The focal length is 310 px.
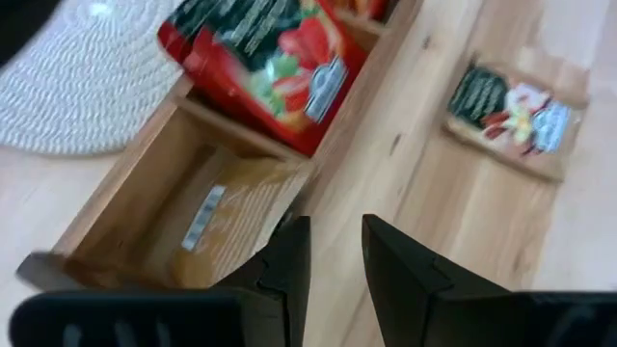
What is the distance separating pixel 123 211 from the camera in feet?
0.435

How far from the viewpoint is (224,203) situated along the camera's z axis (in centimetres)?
13.8

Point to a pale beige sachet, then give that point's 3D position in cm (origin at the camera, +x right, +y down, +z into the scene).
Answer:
[217, 217], at (-4.1, 1.8, 13.6)

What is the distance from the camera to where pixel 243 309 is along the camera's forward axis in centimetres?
3.5

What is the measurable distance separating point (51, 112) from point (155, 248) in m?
0.105

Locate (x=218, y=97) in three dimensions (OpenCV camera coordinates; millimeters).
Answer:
(-38, -32, 128)

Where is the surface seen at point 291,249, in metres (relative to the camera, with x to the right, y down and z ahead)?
(-0.005, 0.018, 0.078)

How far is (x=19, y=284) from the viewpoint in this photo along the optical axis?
0.516ft

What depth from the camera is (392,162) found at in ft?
0.589

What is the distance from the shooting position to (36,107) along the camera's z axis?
0.588ft

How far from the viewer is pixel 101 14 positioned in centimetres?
20.0

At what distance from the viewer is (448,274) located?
0.211ft

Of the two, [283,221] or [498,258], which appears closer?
[283,221]

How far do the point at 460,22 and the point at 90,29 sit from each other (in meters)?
0.243

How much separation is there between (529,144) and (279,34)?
0.153m

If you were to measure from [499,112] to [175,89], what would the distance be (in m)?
0.178

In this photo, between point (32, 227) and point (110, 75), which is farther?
point (110, 75)

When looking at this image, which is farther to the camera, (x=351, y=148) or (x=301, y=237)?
(x=351, y=148)
